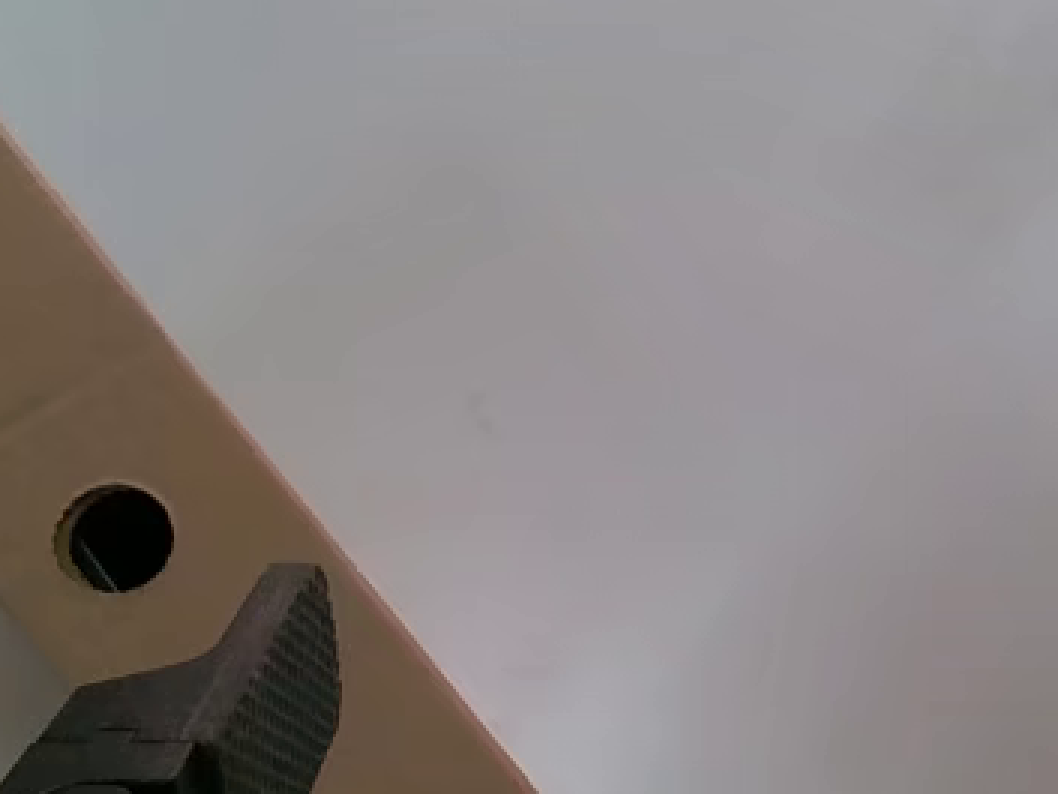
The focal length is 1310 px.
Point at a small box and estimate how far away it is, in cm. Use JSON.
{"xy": [88, 555], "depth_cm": 23.9}
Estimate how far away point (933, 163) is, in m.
0.601
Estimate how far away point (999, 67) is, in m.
0.621
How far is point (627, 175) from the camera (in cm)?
55.2
